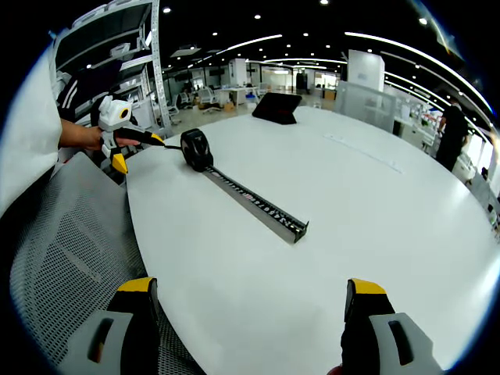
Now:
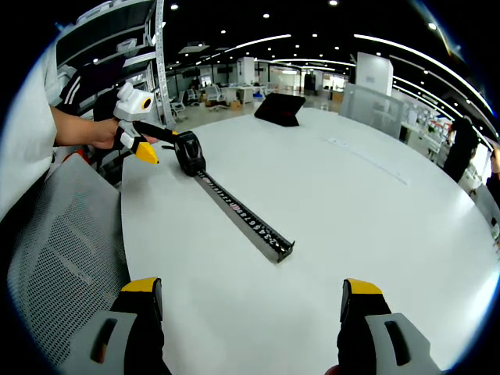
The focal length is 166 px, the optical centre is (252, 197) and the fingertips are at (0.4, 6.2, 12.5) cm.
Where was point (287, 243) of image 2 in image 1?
[302, 224]
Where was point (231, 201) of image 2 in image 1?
[243, 192]
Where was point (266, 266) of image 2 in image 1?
[280, 248]
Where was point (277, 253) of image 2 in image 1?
[294, 234]
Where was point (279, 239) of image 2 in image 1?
[293, 221]
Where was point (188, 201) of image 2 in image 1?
[198, 195]
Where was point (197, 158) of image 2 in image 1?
[205, 154]
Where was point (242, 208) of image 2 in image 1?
[255, 196]
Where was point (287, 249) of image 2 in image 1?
[302, 230]
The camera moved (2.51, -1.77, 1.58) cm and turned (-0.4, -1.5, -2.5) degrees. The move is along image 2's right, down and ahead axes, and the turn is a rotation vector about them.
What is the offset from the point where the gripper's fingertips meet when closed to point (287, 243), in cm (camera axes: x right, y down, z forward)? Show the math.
In image 1: (302, 224)
Lens distortion: small
Corrected for the turn = (302, 224) rotated by (0.4, 1.5, 2.5) degrees = (306, 225)
Shift in x = 306 - 287 = 19 px
Pixels from centre = 306 - 252 = 54 px
Depth = (focal length * move right - pixels from centre * move ahead) / shift = (166 * 2.51 - 54 * 1.58) / 19 = (416.66 - 85.32) / 19 = 331.34 / 19 = 17.4 cm
Right of the camera: about 3.9 cm
Down from the camera: about 5.0 cm
Offset = (right, down, depth) - fingertips = (3.9, 5.0, 17.4) - (0.4, 6.2, 12.5) = (3.5, -1.2, 4.9) cm
Is that point where the fingertips would close? no
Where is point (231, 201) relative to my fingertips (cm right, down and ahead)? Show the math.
In image 1: (243, 192)
Lens distortion: small
Corrected for the turn = (243, 192) rotated by (0.4, 1.5, 2.5) degrees = (248, 191)
Shift in x = 248 - 231 = 17 px
Pixels from centre = 248 - 252 = -4 px
Depth = (focal length * move right - pixels from centre * move ahead) / shift = (166 * 2.51 - (-4) * 1.58) / 17 = (416.66 - (-6.32)) / 17 = 422.98 / 17 = 24.9 cm
Right of the camera = (x - centre x) * depth / focal length = (231 - 252) * 24.9 / 166 = -3.1 cm
Down from the camera = (y - centre y) * depth / focal length = (201 - 197) * 24.9 / 166 = 0.6 cm
Offset = (right, down, depth) - fingertips = (-3.1, 0.6, 24.9) - (0.4, 6.2, 12.5) = (-3.5, -5.6, 12.4) cm
Is that point where the fingertips would close? no
